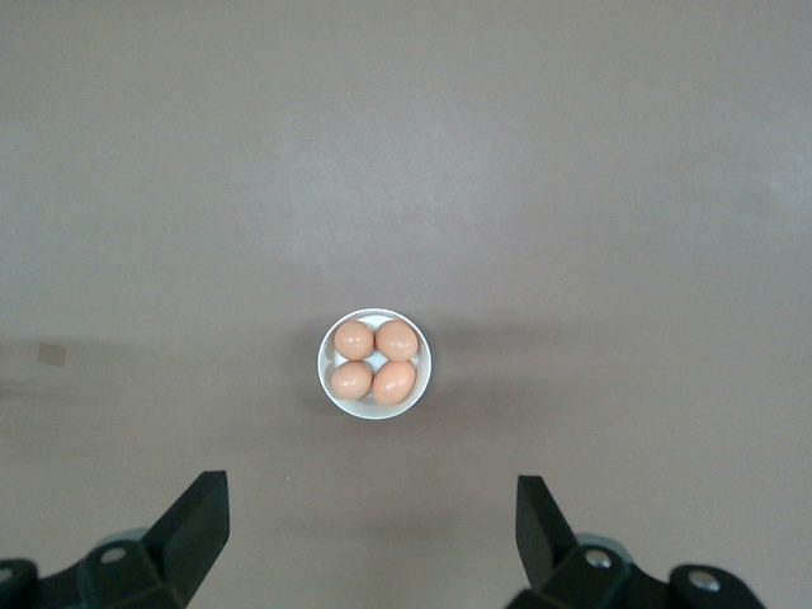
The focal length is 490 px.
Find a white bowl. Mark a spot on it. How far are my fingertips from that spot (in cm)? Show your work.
Where the fingertips would meet: pixel (376, 485), depth: about 16.4 cm
White bowl: pixel (364, 409), depth: about 52.9 cm
Forward = object depth - fingertip depth = 52.9 - 16.4 = 36.5 cm
Right of the fingertips: about -3.7 cm
Down from the fingertips: about 5.1 cm
Distance = sqrt(forward^2 + right^2 + down^2) = sqrt(36.5^2 + (-3.7)^2 + 5.1^2) = 37.0 cm
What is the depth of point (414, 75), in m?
0.532
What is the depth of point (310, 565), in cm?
58.9
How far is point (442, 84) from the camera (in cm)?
53.3
